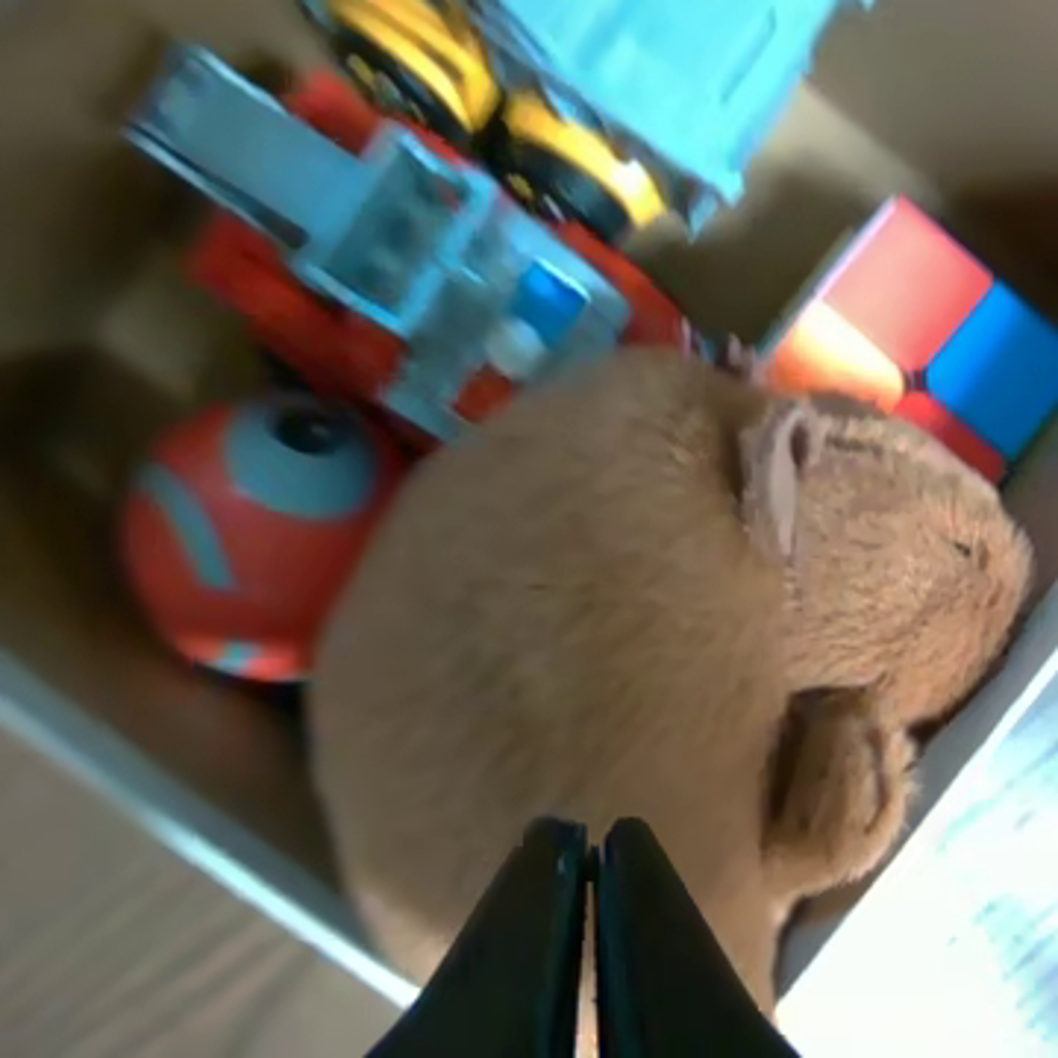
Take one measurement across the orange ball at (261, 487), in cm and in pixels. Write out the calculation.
Real span ≈ 5.2 cm
Edge pixels: (180, 651), (309, 394)
Apparent span = sqrt((309 - 180)^2 + (651 - 394)^2) = 288 px
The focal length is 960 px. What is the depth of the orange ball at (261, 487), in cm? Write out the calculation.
Distance = focal length * real span / apparent span = 960 * 5.2 / 288 = 17.3 cm
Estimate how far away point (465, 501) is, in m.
0.130
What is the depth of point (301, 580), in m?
0.165
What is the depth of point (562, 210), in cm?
19.1
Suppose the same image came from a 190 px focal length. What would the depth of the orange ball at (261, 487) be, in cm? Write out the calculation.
Distance = focal length * real span / apparent span = 190 * 5.2 / 288 = 3.4 cm
